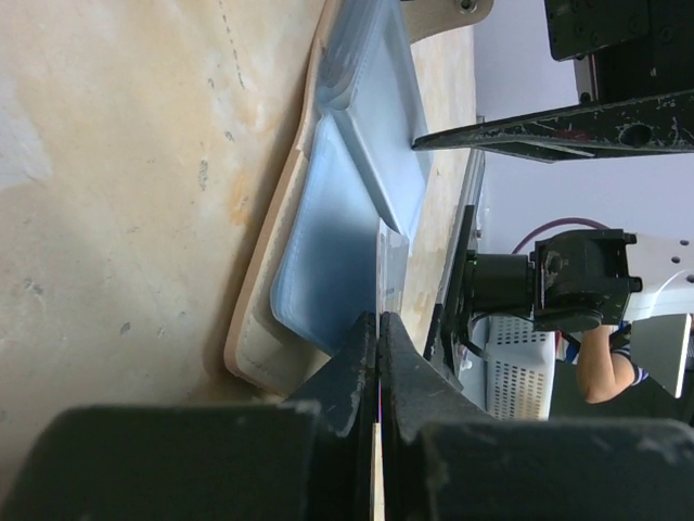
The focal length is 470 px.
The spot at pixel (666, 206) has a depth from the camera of 66.5 centimeters.
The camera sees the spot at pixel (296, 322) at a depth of 11.7 centimeters.
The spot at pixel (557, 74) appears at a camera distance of 60.5 centimeters.
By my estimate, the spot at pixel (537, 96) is 63.4 centimeters from the camera.
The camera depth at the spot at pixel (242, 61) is 10.9 centimeters.
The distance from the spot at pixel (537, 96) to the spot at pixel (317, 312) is 62.5 centimeters.
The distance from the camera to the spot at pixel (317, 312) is 12.7 centimeters.
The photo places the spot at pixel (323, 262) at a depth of 13.1 centimeters.
